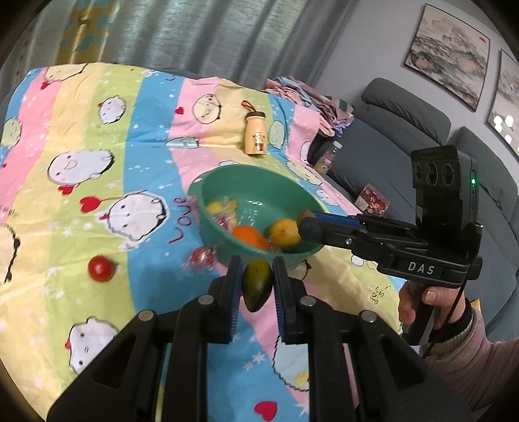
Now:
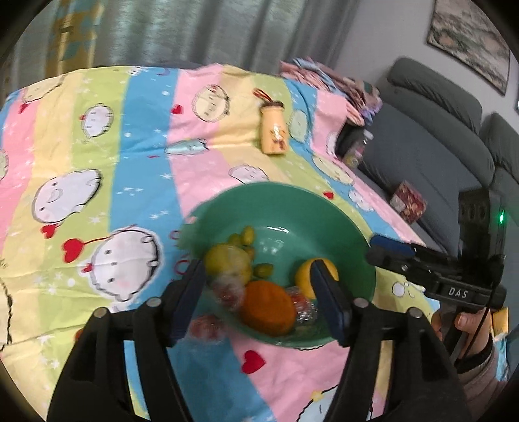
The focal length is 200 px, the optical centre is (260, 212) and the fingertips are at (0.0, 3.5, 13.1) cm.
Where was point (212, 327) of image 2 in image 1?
[208, 255]
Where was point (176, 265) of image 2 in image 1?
[179, 219]
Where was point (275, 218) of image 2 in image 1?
[254, 194]
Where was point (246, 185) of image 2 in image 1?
[235, 166]
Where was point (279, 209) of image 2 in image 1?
[258, 187]
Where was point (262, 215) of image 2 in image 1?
[244, 190]
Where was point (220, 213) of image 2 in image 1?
[213, 185]
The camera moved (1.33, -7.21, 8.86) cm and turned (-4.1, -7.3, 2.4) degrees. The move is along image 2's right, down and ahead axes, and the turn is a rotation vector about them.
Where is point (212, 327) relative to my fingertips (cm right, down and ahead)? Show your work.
Same point in image 1: (208, 255)
Lens distortion: too large to triangulate
Estimated depth ~ 16.0 cm
Right of the camera ~ -4.4 cm
Down from the camera ~ 10.8 cm
From the fingertips = (right, down, depth) - fingertips = (-4.4, 10.8, 16.0) - (0.0, 3.5, 13.1) = (-4.4, 7.3, 2.9) cm
If I closed now, would that point be between the fingertips? no
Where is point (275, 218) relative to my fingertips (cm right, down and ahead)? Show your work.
Same point in image 1: (254, 194)
Lens distortion: small
With the camera's turn undone = (254, 194) rotated by (4.1, 7.3, -2.4) degrees = (279, 179)
Parallax in y = 179 - 218 = -39 px
Pixels from centre = 179 - 212 = -33 px
Depth = (focal length * move down - pixels from centre * move ahead) / parallax = (200 * (-7.21) - (-33) * 8.86) / (-39) = (-1442 - (-292.38)) / (-39) = -1149.62 / (-39) = 29.5 cm
Right of the camera = (x - centre x) * depth / focal length = (275 - 260) * 29.5 / 200 = 2.2 cm
Down from the camera = (y - centre y) * depth / focal length = (218 - 212) * 29.5 / 200 = 0.9 cm
From the fingertips = (right, down, depth) - fingertips = (2.2, 0.9, 29.5) - (0.0, 3.5, 13.1) = (2.2, -2.6, 16.4) cm
If I closed now, would that point be between the fingertips? no
